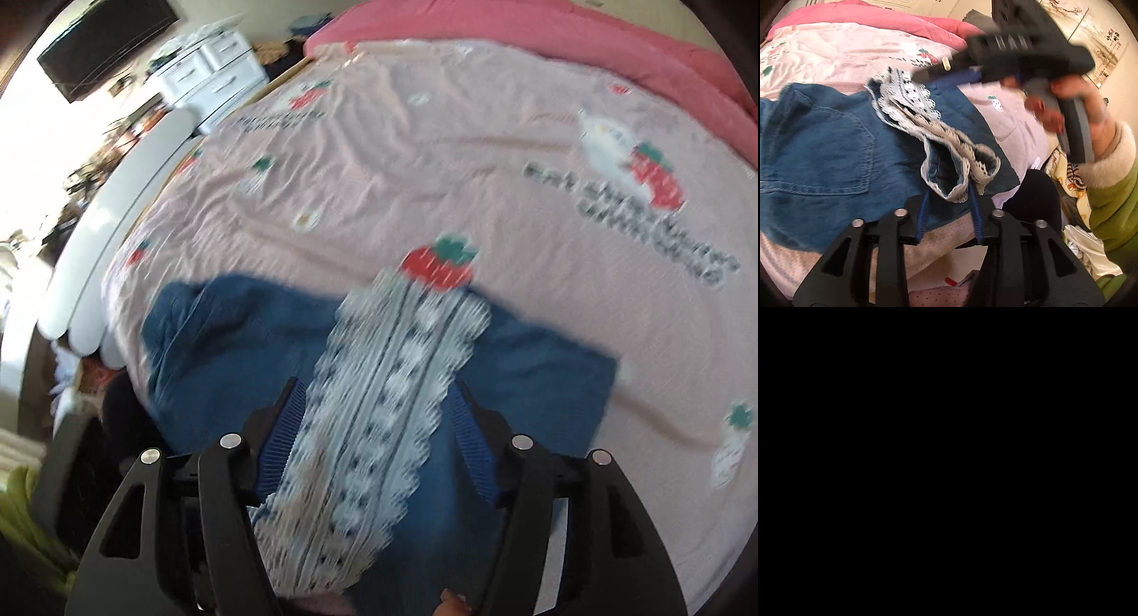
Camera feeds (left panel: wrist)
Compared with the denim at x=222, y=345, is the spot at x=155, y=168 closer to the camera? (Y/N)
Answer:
N
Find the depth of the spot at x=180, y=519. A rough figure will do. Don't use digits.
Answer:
five centimetres
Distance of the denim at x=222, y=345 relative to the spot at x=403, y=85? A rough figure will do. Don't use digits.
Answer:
forty-four centimetres
